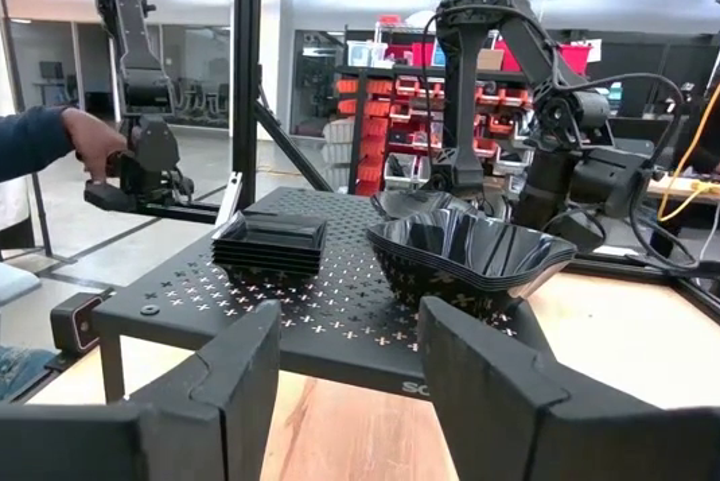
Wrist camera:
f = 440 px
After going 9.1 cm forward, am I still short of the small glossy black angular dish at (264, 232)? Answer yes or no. yes
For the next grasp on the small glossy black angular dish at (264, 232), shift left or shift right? left
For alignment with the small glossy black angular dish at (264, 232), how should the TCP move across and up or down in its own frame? left 3.4 cm, down 3.1 cm
